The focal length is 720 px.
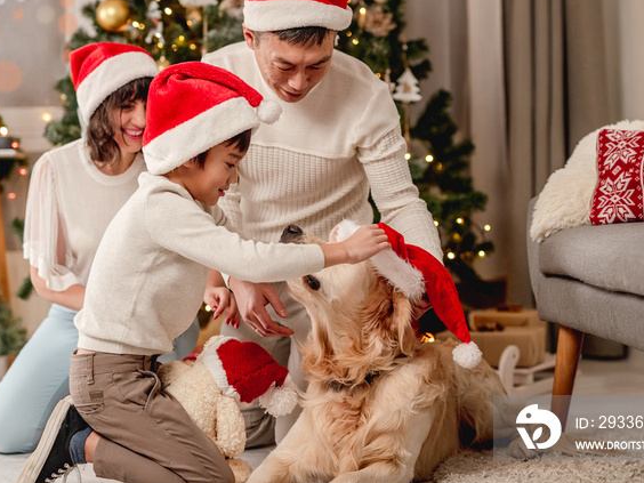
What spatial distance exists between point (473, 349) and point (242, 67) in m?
1.01

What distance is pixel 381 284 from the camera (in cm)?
150

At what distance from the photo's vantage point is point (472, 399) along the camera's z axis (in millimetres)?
1890

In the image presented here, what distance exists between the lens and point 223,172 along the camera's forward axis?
4.92 feet

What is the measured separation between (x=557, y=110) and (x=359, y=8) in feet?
3.65

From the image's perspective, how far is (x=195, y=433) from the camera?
1497mm

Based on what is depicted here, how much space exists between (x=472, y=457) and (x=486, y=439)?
12cm

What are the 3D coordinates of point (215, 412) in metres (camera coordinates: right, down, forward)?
(-0.23, 0.37, 1.56)

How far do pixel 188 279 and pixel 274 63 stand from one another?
0.56 meters

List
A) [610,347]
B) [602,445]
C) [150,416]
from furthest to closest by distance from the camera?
[610,347]
[602,445]
[150,416]

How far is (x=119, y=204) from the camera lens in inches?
80.9

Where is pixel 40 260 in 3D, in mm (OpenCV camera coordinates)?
(-785, 54, 1994)

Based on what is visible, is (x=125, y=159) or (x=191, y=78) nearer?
(x=191, y=78)

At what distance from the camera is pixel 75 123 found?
2908 mm

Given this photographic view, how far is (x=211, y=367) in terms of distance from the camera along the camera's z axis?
1.57m

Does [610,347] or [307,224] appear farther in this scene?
[610,347]

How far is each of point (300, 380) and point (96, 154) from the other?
2.81ft

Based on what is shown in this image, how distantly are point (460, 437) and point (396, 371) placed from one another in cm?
51

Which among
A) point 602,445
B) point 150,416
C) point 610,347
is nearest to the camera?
point 150,416

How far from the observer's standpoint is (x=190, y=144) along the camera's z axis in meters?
1.44

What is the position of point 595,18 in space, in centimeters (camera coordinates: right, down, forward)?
(127, -103, 333)

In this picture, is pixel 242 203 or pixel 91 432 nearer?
pixel 91 432

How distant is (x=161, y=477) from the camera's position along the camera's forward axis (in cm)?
148
